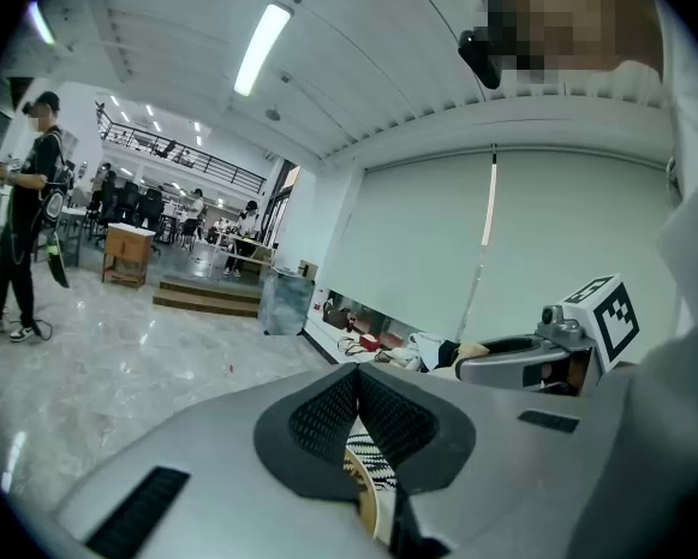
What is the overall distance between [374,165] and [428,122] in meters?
1.017

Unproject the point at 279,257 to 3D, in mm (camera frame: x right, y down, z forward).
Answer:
(-1389, -428, 3473)

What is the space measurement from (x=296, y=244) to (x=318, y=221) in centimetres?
66.4

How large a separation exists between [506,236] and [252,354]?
8.096 ft

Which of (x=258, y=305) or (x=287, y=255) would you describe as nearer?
(x=258, y=305)

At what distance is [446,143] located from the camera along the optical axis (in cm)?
145.0

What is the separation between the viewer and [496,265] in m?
1.147

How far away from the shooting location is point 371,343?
1693 millimetres

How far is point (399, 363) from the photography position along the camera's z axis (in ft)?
4.380

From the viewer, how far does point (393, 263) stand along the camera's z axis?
183.3cm

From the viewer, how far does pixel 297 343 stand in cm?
216.6

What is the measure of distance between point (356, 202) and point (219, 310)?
2.389m

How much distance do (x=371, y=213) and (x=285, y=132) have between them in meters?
2.048

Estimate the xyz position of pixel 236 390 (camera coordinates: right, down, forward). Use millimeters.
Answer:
(-826, 812, 1093)

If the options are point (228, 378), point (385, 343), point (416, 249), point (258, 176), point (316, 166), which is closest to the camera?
point (228, 378)

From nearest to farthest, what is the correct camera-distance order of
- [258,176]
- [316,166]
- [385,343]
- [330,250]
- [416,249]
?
1. [416,249]
2. [385,343]
3. [330,250]
4. [316,166]
5. [258,176]

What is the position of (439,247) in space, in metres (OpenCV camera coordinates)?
(0.812, -0.291, 1.515)

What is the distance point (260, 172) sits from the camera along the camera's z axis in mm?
4334

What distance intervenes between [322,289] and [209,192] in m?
4.554

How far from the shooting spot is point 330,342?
78.54 inches

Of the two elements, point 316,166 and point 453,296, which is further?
point 316,166

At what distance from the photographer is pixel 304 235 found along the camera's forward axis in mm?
2938

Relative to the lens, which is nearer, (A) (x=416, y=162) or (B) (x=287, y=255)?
(A) (x=416, y=162)
